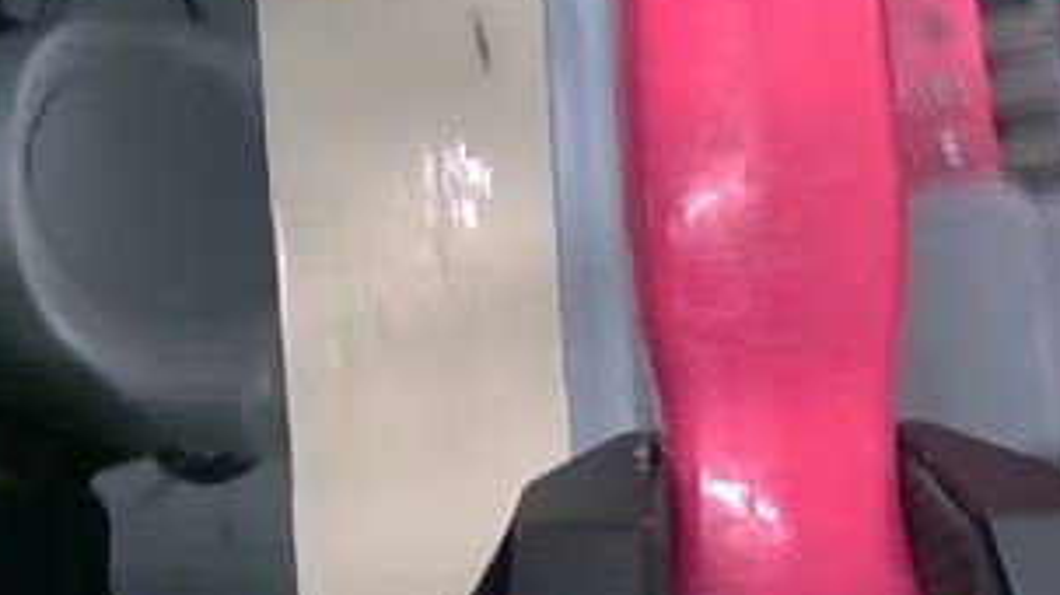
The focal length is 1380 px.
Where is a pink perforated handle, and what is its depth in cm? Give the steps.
Pixel: (760, 155)
Edges: (625, 153), (890, 138)
Size in pixels = sqrt((890 - 625)^2 + (153 - 138)^2) = 265 px
True size ≈ 1.8 cm
Depth = focal length * true size / size in pixels = 1380 * 1.8 / 265 = 9.4 cm
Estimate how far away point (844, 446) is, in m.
0.088
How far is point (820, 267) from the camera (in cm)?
9.1
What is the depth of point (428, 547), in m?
0.183
